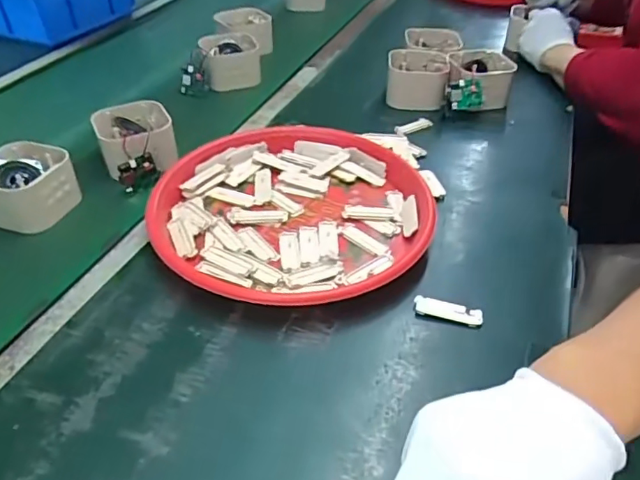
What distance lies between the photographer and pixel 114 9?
1.021 meters

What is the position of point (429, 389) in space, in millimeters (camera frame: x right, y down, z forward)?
(87, 119, 425)

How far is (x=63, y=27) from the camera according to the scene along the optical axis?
0.946 m

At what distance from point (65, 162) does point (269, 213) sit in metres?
0.235

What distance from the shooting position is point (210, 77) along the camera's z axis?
81.1 cm

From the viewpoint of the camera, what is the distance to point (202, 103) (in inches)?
33.87

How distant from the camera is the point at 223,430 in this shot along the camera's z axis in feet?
1.300

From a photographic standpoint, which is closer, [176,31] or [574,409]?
[574,409]

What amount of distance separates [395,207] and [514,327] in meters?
0.185

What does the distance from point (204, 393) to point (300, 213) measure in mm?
229

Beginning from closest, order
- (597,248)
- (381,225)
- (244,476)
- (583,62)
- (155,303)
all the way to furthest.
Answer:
1. (244,476)
2. (155,303)
3. (381,225)
4. (583,62)
5. (597,248)

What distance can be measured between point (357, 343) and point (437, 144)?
0.350 meters

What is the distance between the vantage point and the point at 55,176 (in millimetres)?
583

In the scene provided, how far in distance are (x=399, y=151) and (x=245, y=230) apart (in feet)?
0.783

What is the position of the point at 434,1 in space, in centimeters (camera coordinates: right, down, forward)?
(24.0, -50.2, 112.6)

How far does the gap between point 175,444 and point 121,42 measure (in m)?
0.906

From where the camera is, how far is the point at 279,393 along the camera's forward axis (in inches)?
16.55

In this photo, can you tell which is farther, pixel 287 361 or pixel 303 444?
pixel 287 361

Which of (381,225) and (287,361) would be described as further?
(381,225)

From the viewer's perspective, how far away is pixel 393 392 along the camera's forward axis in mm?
424

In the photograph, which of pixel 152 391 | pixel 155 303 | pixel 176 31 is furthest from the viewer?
pixel 176 31

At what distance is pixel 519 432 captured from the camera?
0.847 feet

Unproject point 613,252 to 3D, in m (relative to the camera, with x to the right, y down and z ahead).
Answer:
(0.520, 0.022, 0.952)
